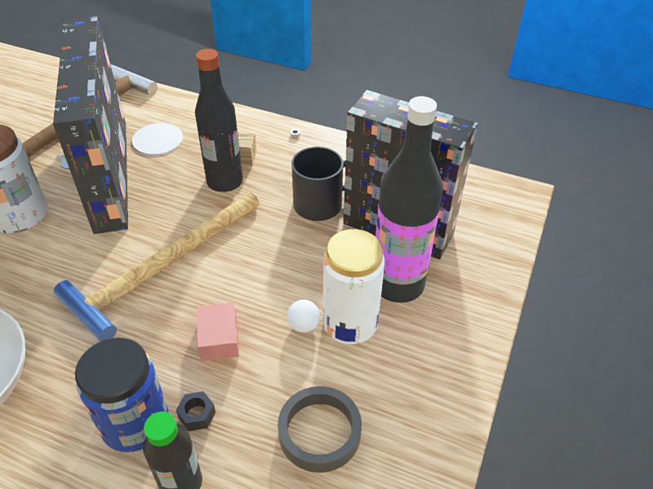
Question: Which is further off, the bottle at pixel 171,453 or the mug at pixel 317,191?
Answer: mug

Question: nearer the camera? point 504,393 or the box at pixel 92,125
Answer: box at pixel 92,125

Question: Tell me the distance from the camera to point 195,379. Report lengths in centimetres. Roughly is fine. Digits only.
Answer: 82

Question: Relative to the camera, is point 590,257 farther off than point 377,325?
Answer: yes

Question: I need to know which is nearer the camera, point 313,399 or point 21,244.
Answer: point 313,399

Question: Could you estimate how far point 433,140 is from the camera? Report lengths in centimetres. Roughly is fine. Digits only.
Answer: 82

Question: Any idea how far the box at pixel 92,125 is from the mug at pixel 317,191? Report lengths in centimetres. Roughly is fine. Digits only.
Answer: 32

